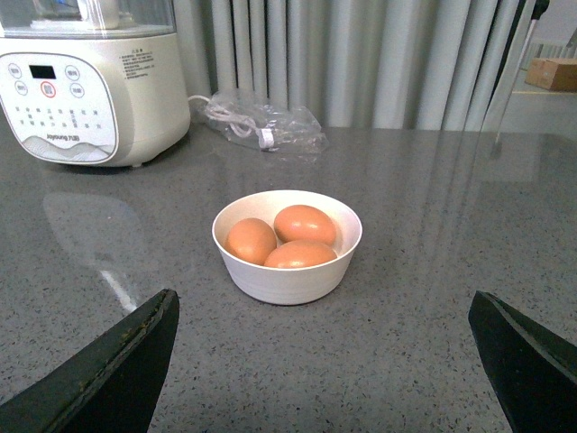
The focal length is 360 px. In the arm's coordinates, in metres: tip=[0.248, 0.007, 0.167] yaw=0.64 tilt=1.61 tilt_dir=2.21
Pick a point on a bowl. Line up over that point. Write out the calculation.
Bowl: pixel (284, 279)
Where the gripper would land: below the picture
Error right in the picture ≈ -0.014 m
Error up in the picture ≈ 0.119 m
Picture right, in the arm's axes = (cos(yaw), sin(yaw)) = (cos(0.64), sin(0.64)) = (0.802, 0.597)
Picture up, in the arm's axes = (-sin(yaw), cos(yaw)) = (-0.597, 0.802)
Move = error right × picture right + error up × picture up = -0.014 × (0.802, 0.597) + 0.119 × (-0.597, 0.802) = (-0.082, 0.087) m
Goal = tip + move = (0.248, 0.007) + (-0.082, 0.087) = (0.166, 0.094) m
Length of the move = √((-0.082)² + 0.087²) = 0.120 m
Lined up before moving (within 0.02 m)? 0.120 ≥ 0.02, so no
